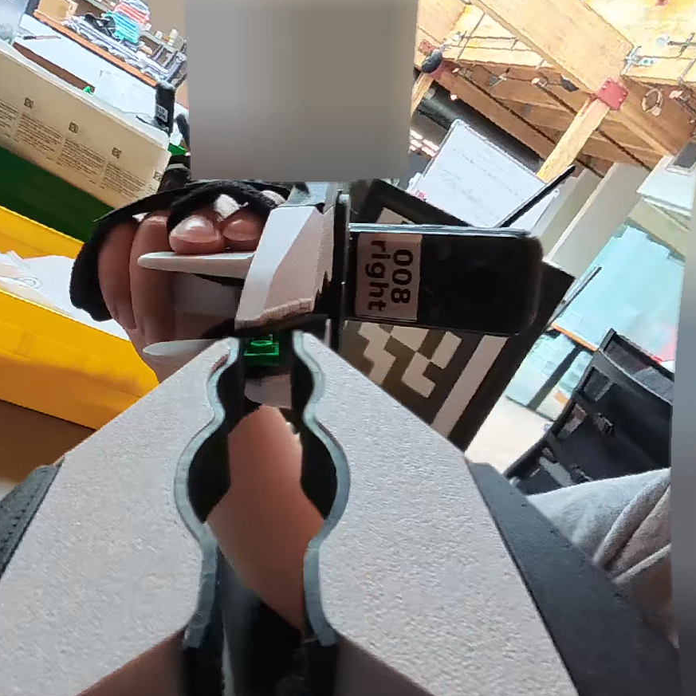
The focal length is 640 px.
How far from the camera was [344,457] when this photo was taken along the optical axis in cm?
9.6

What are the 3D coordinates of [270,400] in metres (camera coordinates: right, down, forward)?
(-0.021, 0.015, 0.165)

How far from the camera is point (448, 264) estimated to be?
28.9 centimetres

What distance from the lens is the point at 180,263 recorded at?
189mm

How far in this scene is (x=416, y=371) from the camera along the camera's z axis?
73.1cm

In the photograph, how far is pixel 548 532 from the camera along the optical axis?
8.6 cm

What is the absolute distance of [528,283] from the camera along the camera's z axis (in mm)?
280

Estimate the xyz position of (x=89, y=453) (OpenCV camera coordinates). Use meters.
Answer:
(-0.040, 0.016, 0.093)

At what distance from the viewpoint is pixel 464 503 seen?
3.50 inches

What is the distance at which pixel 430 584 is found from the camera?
7.6 centimetres

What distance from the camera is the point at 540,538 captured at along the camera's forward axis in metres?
0.085

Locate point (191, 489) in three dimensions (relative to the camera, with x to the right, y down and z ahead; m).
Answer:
(-0.023, 0.021, 0.090)
